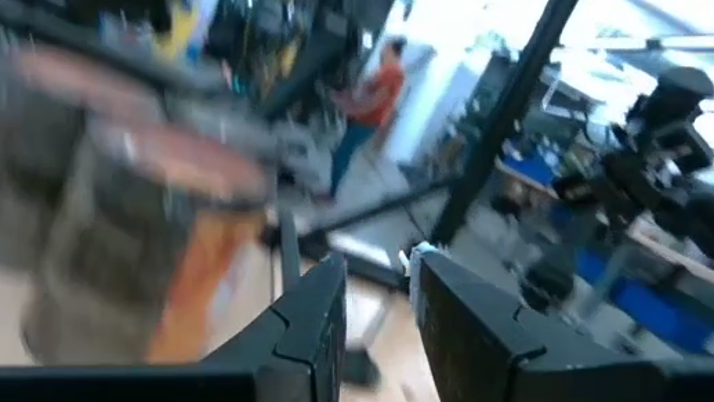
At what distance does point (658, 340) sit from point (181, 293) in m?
4.721

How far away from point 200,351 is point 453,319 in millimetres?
139

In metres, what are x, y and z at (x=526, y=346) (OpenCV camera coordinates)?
(0.023, 0.020, 0.063)

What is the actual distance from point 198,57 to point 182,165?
1049 millimetres

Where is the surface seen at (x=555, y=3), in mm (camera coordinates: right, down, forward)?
(289, -288, 654)

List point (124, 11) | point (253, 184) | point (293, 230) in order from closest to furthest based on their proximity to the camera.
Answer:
point (253, 184) → point (293, 230) → point (124, 11)

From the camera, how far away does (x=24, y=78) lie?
0.169 meters

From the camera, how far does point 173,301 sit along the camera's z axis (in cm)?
15.5

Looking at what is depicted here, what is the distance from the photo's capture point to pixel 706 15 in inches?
142.33

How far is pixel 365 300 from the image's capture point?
2.282ft

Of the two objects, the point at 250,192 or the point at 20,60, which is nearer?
the point at 250,192

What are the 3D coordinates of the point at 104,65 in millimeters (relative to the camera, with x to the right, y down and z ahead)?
(-521, -279, 880)

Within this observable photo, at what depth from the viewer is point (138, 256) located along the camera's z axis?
143 mm

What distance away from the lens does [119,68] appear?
0.887 metres

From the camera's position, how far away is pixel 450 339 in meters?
0.082

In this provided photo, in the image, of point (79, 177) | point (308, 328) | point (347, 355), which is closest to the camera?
point (308, 328)

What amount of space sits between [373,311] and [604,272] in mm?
4005

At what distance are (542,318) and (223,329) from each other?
189 millimetres

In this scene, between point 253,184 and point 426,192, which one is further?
point 426,192

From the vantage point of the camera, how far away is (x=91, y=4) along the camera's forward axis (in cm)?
41.7

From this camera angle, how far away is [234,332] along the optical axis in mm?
228

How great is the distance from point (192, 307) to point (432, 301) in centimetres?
10.6
